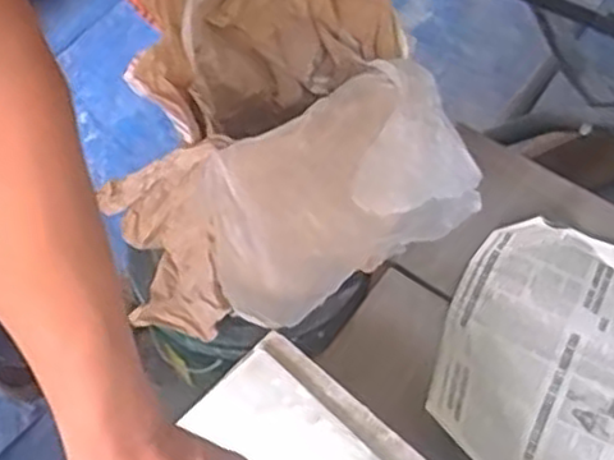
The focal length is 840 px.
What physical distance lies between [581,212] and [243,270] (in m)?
0.374

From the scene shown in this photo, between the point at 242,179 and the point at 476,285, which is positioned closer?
the point at 242,179

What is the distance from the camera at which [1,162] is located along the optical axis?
380 millimetres

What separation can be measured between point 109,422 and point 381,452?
0.995 feet

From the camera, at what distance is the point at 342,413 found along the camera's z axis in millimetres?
715

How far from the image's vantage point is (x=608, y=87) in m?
1.057

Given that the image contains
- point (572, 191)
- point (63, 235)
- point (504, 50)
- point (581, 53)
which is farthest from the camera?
point (504, 50)

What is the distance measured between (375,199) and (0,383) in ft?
2.380

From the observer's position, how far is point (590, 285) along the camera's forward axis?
0.854m

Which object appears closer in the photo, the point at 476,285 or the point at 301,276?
the point at 301,276

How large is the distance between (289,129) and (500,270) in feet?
0.887

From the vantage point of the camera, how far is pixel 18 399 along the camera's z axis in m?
1.213

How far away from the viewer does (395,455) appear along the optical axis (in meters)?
0.696

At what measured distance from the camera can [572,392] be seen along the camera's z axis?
31.12 inches

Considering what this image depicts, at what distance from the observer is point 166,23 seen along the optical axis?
2.539 ft

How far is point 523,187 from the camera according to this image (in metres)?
0.930

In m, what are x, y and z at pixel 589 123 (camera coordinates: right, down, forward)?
(0.345, -0.131, 1.049)

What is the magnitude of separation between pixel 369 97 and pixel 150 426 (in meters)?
0.411

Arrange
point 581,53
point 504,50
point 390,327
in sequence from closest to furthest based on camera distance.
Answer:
point 390,327
point 581,53
point 504,50

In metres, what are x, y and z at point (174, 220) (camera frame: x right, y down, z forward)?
(-0.136, -0.010, 0.865)

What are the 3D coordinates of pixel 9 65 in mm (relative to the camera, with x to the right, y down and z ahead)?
(-128, -71, 358)

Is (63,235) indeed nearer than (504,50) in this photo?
Yes

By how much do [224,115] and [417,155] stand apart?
0.685ft
